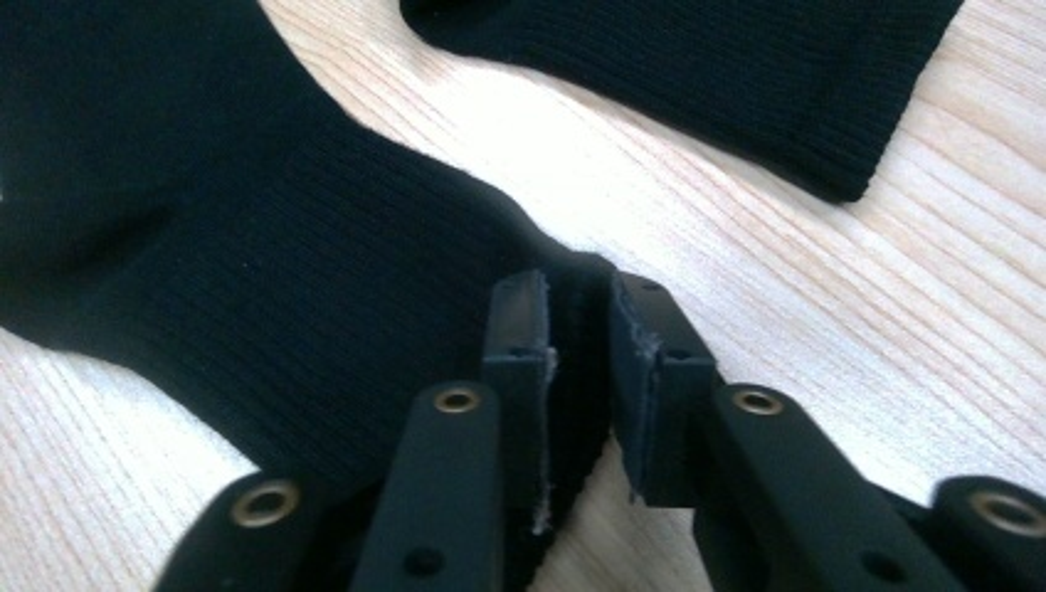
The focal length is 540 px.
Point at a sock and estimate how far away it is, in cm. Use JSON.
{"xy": [252, 252], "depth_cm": 10.7}
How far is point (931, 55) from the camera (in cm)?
13.8
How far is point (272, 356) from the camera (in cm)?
9.7
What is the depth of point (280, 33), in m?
0.158
